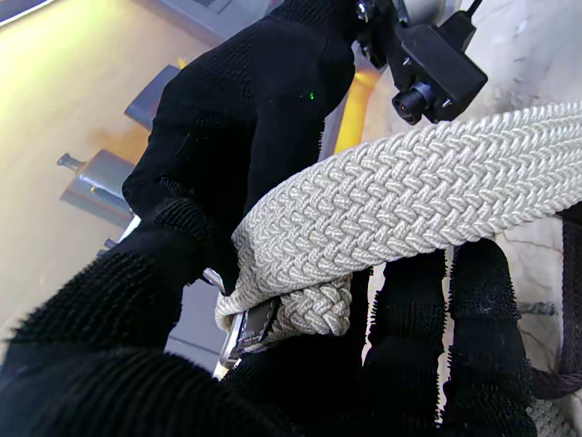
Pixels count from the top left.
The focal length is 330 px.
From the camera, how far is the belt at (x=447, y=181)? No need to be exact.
0.08 m.
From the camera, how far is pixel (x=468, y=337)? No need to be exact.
0.10 m.
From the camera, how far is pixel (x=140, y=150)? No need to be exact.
0.52 m.
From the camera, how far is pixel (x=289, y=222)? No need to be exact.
0.09 m.
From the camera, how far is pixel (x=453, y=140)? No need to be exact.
0.08 m.
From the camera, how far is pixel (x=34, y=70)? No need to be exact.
0.51 m.
